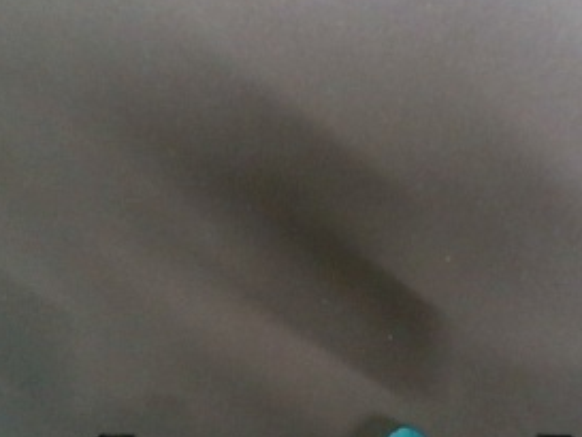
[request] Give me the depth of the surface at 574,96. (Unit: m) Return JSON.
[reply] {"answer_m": 0.153}
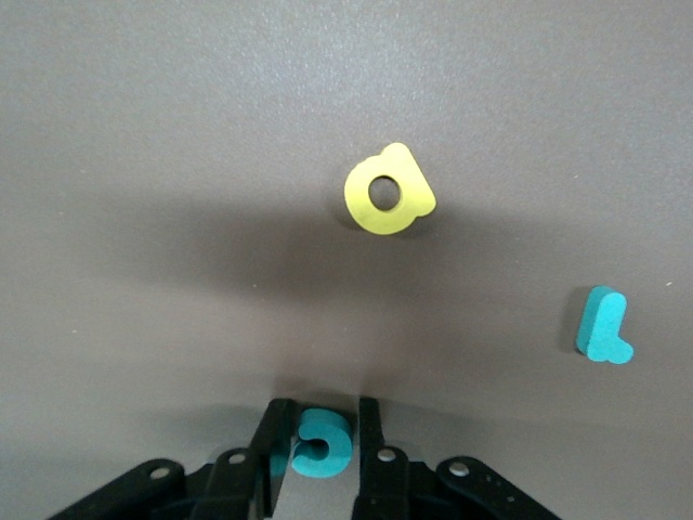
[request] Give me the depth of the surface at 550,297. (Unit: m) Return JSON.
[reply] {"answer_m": 0.146}
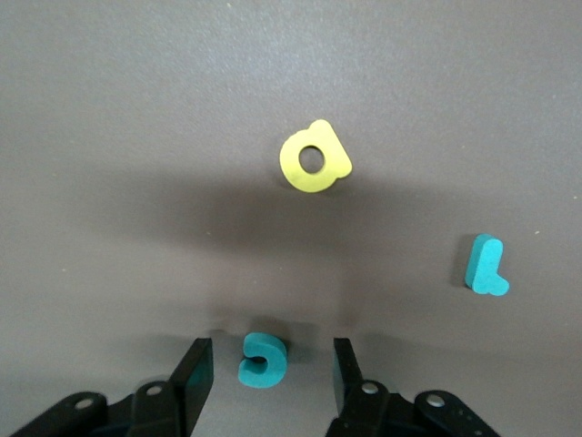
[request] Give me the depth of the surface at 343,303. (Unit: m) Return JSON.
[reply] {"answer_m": 0.160}
